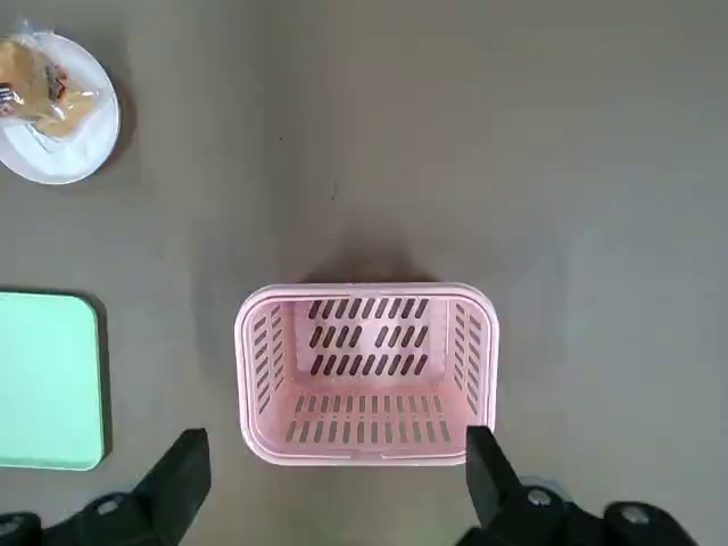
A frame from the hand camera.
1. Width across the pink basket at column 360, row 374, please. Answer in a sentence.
I'd put it at 7.7 inches.
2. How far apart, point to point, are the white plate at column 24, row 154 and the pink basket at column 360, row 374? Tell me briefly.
Close to 21.2 inches.
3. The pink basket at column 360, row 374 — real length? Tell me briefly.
10.8 inches or so.
